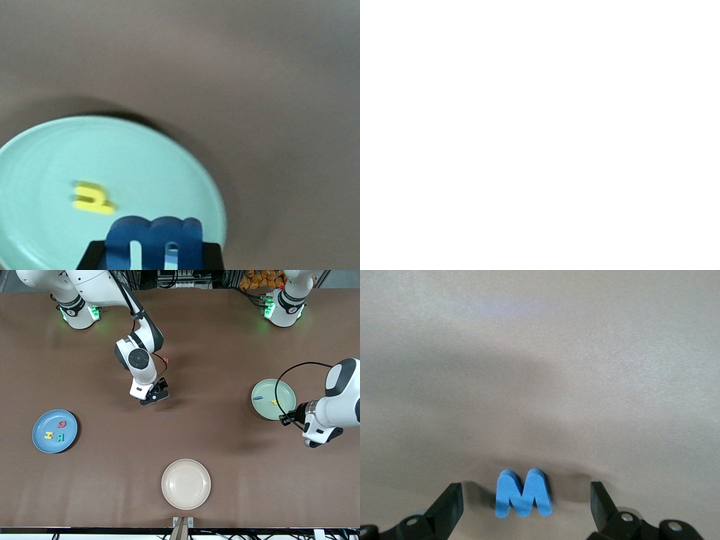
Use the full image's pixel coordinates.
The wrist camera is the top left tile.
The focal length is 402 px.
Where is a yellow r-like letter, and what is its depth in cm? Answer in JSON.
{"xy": [92, 201], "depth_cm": 33.5}
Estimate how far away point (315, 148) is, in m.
0.320
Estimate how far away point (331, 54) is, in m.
0.286
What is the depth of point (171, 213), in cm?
34.6
